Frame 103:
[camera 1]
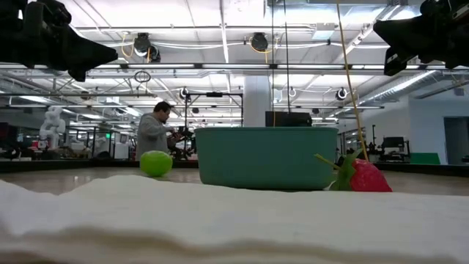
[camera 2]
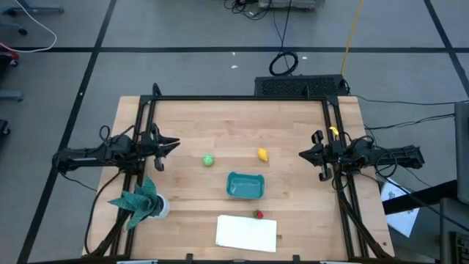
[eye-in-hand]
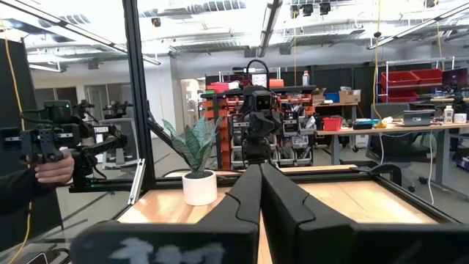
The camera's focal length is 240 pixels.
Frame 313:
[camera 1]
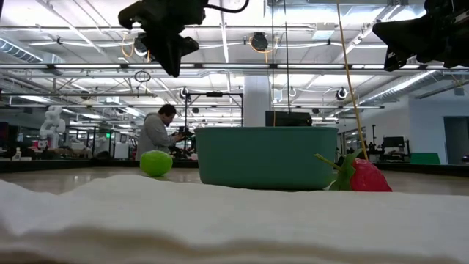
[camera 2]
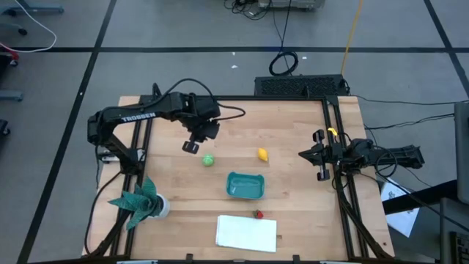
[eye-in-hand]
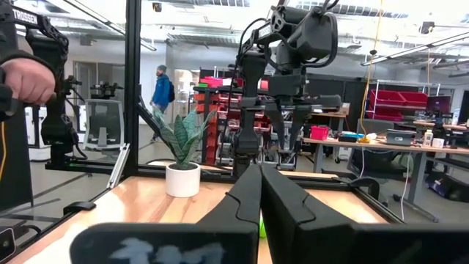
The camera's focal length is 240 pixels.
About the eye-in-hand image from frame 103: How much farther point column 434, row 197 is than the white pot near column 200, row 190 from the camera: 173 cm.
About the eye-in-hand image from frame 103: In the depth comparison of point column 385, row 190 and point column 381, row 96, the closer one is point column 385, row 190.
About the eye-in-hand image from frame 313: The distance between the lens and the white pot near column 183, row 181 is 64 cm.
